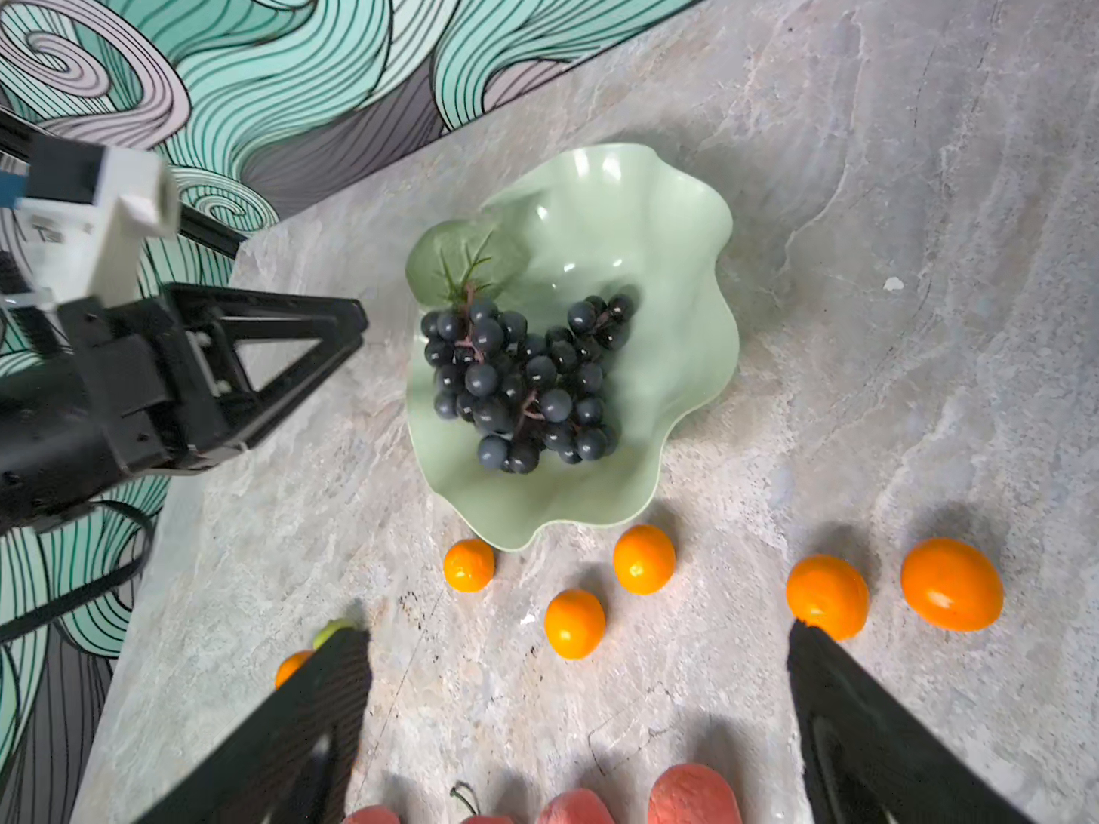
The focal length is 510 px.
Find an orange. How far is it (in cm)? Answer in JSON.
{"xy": [952, 583], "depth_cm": 19.2}
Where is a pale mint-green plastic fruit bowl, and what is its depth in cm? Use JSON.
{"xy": [604, 225], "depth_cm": 33.2}
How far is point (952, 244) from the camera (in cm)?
25.1
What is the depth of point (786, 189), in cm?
30.7
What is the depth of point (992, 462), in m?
0.218
